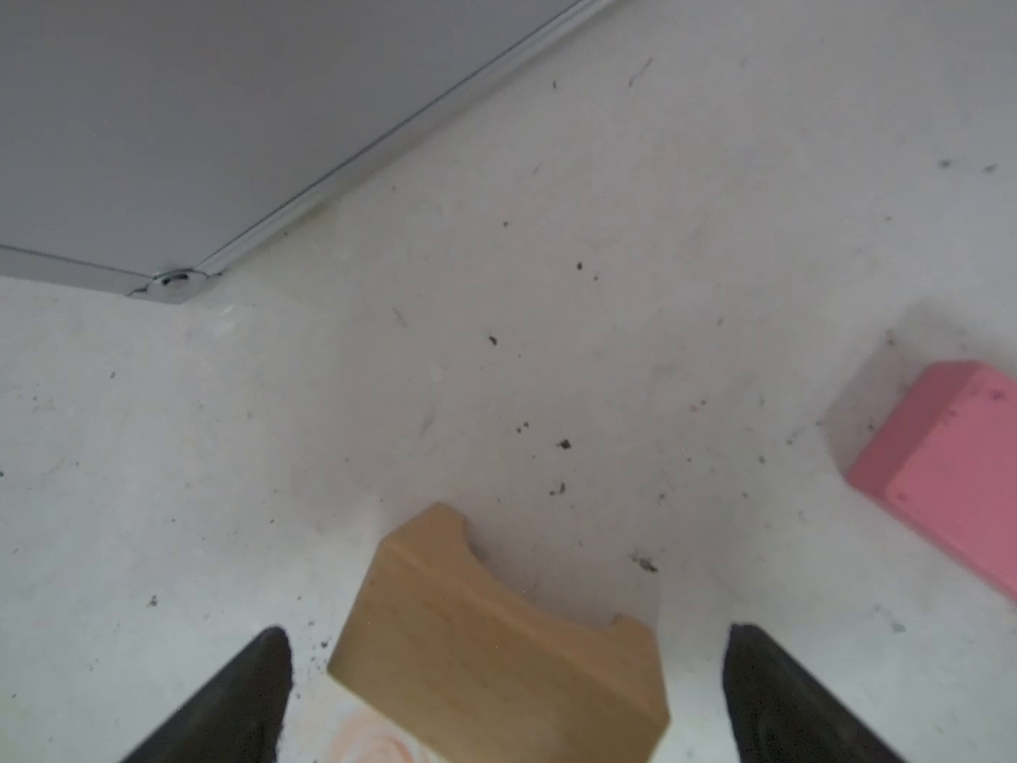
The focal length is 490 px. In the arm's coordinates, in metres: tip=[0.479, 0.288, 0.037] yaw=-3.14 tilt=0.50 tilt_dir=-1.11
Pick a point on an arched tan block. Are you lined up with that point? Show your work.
Arched tan block: pixel (497, 677)
Spot straight below the gripper: (503, 656)
Error right in the image: about -0.001 m
Error up in the image: about -0.003 m
Image right, in the arm's axes = (cos(yaw), sin(yaw)) = (cos(-3.14), sin(-3.14)) = (-1.000, -0.002)
Image up, in the arm's axes = (-sin(yaw), cos(yaw)) = (0.002, -1.000)
Move = error right * image right + error up * image up = -0.001 * (-1.000, -0.002) + (-0.003) * (0.002, -1.000) = (0.001, 0.003) m
Target = tip + move = (0.479, 0.288) + (0.001, 0.003) = (0.480, 0.291) m
Distance to move = sqrt(0.001^2 + 0.003^2) = 0.003 m
Lined up (within 0.02 m)? 0.003 < 0.02, so yes
